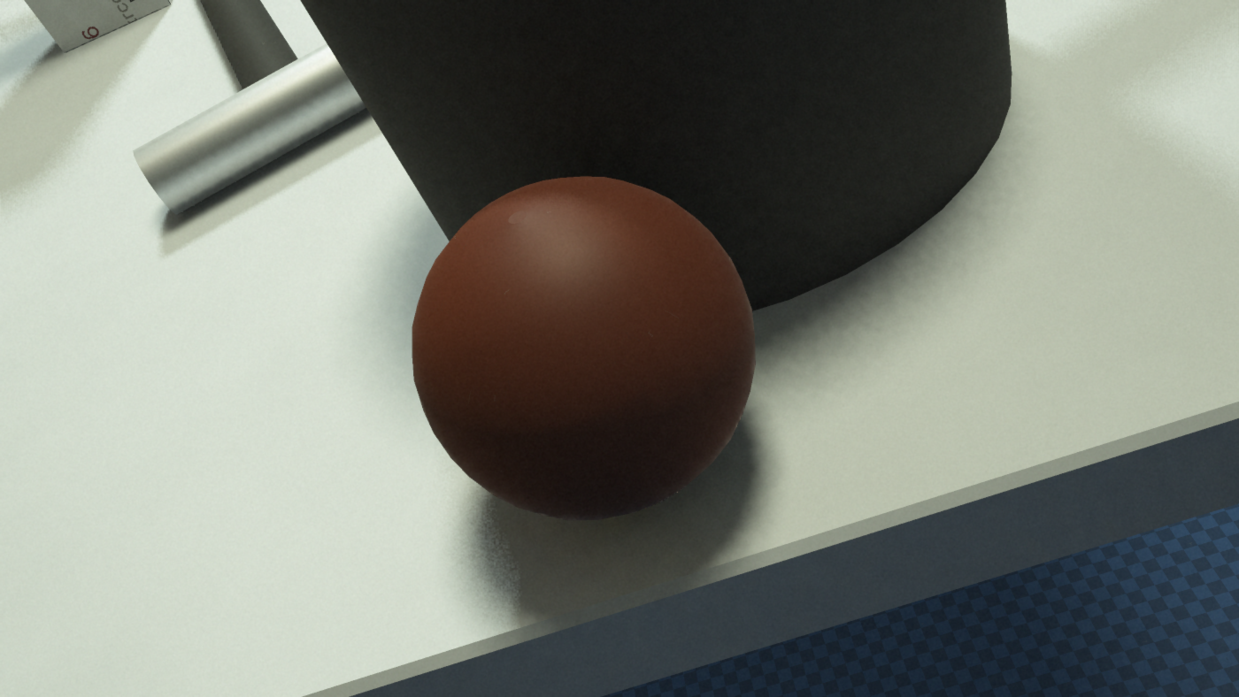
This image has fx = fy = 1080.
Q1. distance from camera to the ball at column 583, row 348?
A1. 7.0 inches

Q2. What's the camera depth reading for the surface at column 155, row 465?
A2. 11.5 inches

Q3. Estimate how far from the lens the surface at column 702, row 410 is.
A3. 7.4 inches

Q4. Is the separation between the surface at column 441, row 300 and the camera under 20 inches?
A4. yes

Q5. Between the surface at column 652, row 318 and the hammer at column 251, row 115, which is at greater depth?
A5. the hammer at column 251, row 115

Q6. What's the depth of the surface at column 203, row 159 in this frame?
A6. 15.1 inches

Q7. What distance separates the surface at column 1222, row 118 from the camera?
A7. 9.7 inches

